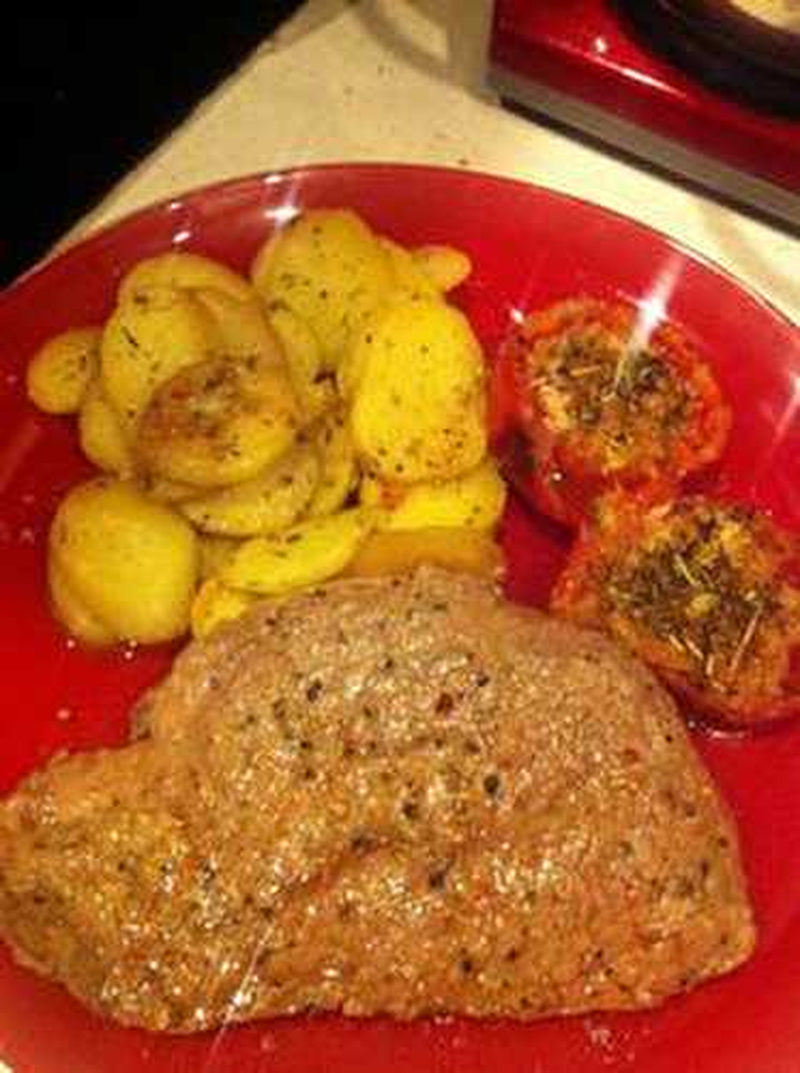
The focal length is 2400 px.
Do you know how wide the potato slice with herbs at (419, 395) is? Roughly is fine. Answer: 3 centimeters.
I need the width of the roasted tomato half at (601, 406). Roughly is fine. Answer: 6 centimeters.
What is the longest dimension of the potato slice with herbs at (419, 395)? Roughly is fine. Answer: 5 centimeters.
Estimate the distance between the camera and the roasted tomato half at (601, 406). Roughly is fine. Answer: 67 centimeters.
